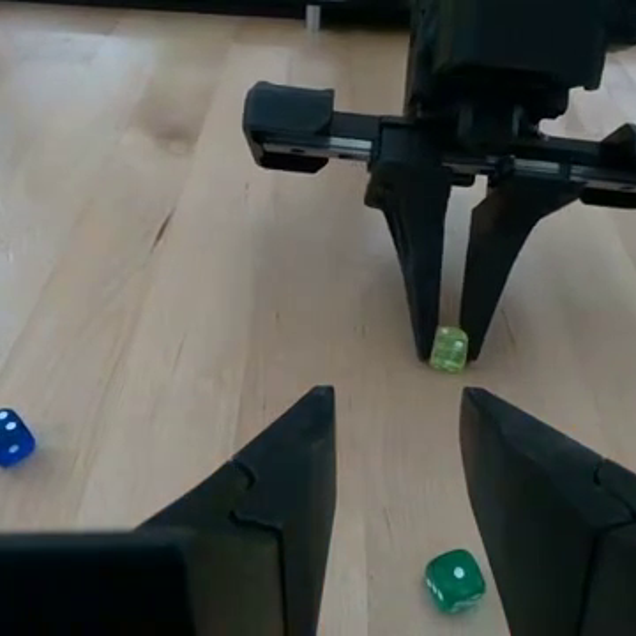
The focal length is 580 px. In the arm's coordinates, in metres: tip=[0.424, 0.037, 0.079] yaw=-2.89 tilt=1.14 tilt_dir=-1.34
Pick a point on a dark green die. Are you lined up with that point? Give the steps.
Dark green die: at (453, 576)
Spot straight below the gripper: (370, 592)
Offset right in the image ≈ 0.024 m
Offset up in the image ≈ 0.001 m
Image right, in the arm's axes = (cos(yaw), sin(yaw)) = (cos(-2.89), sin(-2.89)) = (-0.969, -0.249)
Image up, in the arm's axes = (-sin(yaw), cos(yaw)) = (0.249, -0.969)
Move = offset right × image right + offset up × image up = 0.024 × (-0.969, -0.249) + 0.001 × (0.249, -0.969) = (-0.023, -0.007) m
New position = tip + move = (0.424, 0.037) + (-0.023, -0.007) = (0.401, 0.030) m
Distance to move = √((-0.023)² + (-0.007)²) = 0.024 m
Lined up (within 0.02 m)? 0.024 ≥ 0.02, so no
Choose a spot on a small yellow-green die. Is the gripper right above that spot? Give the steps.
Small yellow-green die: at (449, 347)
Spot straight below the gripper: (370, 592)
Offset right in the image ≈ 0.033 m
Offset up in the image ≈ 0.091 m
Image right, in the arm's axes = (cos(yaw), sin(yaw)) = (cos(-2.89), sin(-2.89)) = (-0.969, -0.249)
Image up, in the arm's axes = (-sin(yaw), cos(yaw)) = (0.249, -0.969)
Move = offset right × image right + offset up × image up = 0.033 × (-0.969, -0.249) + 0.091 × (0.249, -0.969) = (-0.009, -0.096) m
New position = tip + move = (0.424, 0.037) + (-0.009, -0.096) = (0.415, -0.059) m
Distance to move = √((-0.009)² + (-0.096)²) = 0.096 m
Lined up (within 0.02 m)? 0.096 ≥ 0.02, so no
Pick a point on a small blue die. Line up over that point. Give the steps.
Small blue die: at (6, 439)
Spot straight below the gripper: (370, 592)
Offset right in the image ≈ -0.123 m
Offset up in the image ≈ 0.041 m
Image right, in the arm's axes = (cos(yaw), sin(yaw)) = (cos(-2.89), sin(-2.89)) = (-0.969, -0.249)
Image up, in the arm's axes = (-sin(yaw), cos(yaw)) = (0.249, -0.969)
Move = offset right × image right + offset up × image up = -0.123 × (-0.969, -0.249) + 0.041 × (0.249, -0.969) = (0.129, -0.009) m
New position = tip + move = (0.424, 0.037) + (0.129, -0.009) = (0.553, 0.028) m
Distance to move = √(0.129² + (-0.009)²) = 0.129 m
Lined up to begin with (within 0.02 m)? 0.129 ≥ 0.02, so no
